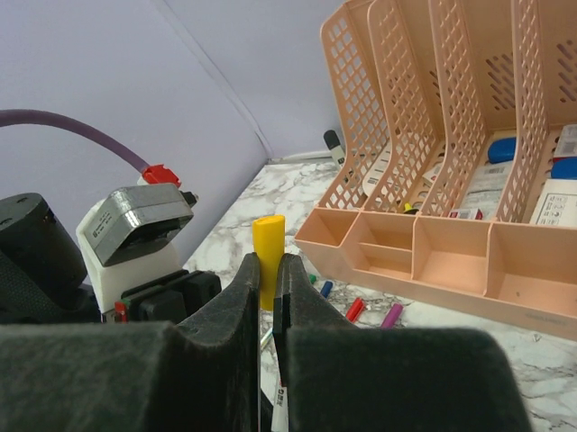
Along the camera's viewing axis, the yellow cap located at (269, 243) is 0.136 m out.
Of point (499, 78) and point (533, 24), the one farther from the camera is point (499, 78).
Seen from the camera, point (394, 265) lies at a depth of 0.461 m.
